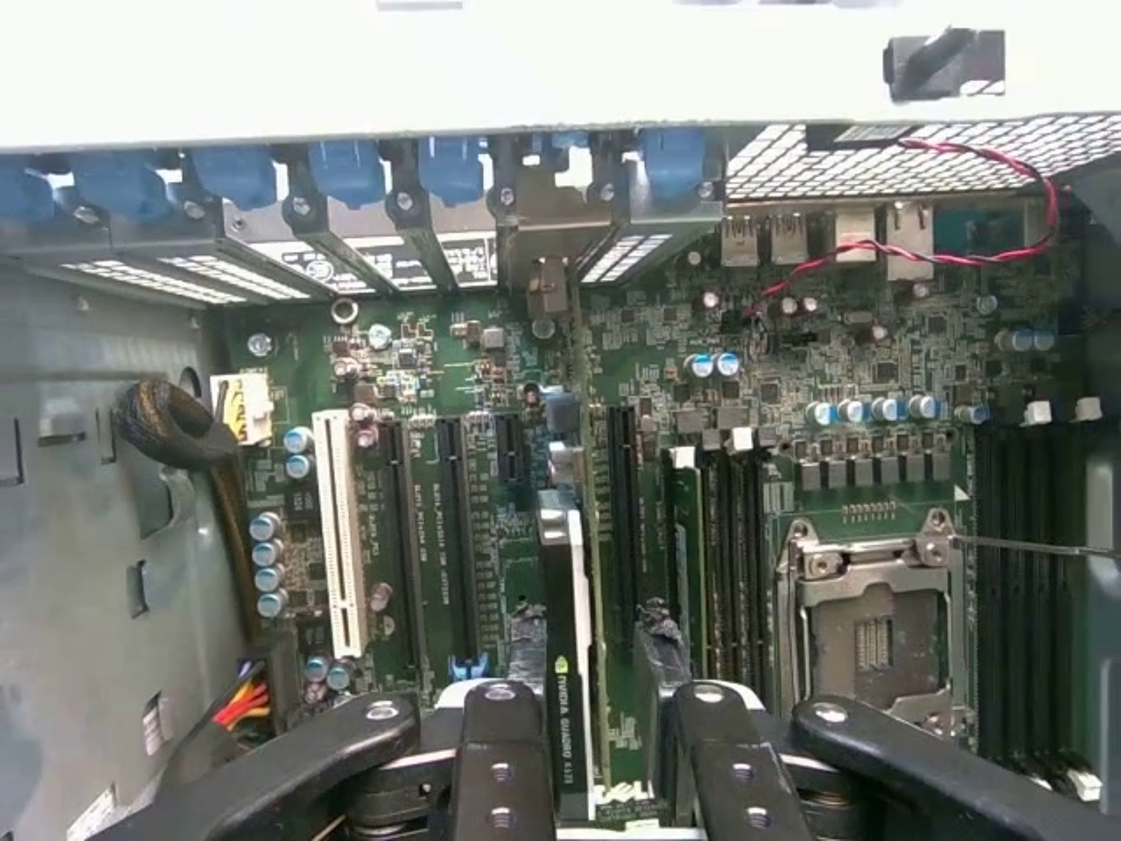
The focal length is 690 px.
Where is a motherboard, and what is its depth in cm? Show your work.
Position in the image: (757, 454)
Edges: (261, 590), (1062, 455)
Apparent size = √((1062 − 261)² + (590 − 455)²) = 812 px
Actual size ≈ 30.5 cm
Depth = focal length × actual size / apparent size = 690 × 30.5 / 812 = 25.9 cm
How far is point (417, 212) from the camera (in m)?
0.14
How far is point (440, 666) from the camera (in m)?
0.26
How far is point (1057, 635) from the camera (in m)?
0.27
